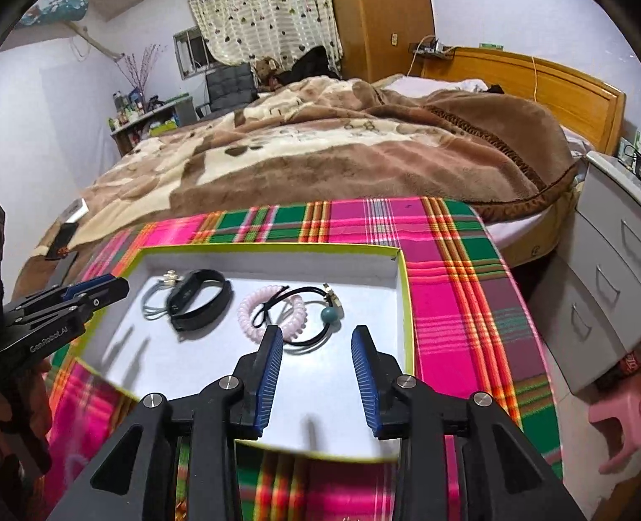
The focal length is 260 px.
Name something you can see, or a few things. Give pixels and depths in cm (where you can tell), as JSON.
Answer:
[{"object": "cream flower", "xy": [156, 300], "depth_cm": 23.0}, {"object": "pink stool", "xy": [634, 409]}, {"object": "pink spiral hair tie", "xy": [271, 312]}, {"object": "teal bead", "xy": [330, 316], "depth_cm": 18.5}, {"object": "black wristband", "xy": [200, 304]}]

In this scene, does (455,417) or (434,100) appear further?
(434,100)

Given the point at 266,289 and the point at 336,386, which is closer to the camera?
the point at 336,386

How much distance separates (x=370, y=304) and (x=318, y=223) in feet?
0.406

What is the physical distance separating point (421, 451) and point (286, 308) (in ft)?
0.548

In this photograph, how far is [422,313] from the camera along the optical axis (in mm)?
189

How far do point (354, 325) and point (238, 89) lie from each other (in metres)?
2.448

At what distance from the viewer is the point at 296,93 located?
107.9cm

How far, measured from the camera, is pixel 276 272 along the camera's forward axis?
0.757 ft

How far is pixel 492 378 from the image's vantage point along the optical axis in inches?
5.44

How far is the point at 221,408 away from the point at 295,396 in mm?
101

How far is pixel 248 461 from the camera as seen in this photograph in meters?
0.121

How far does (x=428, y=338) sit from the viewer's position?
17.2 centimetres

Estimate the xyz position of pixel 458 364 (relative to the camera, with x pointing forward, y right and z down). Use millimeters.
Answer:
(153, 97, 72)

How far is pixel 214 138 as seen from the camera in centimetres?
82.7

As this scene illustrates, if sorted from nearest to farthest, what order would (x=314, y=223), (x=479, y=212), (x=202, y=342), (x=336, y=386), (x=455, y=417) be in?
1. (x=455, y=417)
2. (x=336, y=386)
3. (x=202, y=342)
4. (x=314, y=223)
5. (x=479, y=212)

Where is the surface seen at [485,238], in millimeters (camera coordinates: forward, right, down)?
(241, 181, -25)

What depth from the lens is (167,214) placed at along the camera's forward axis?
505 millimetres
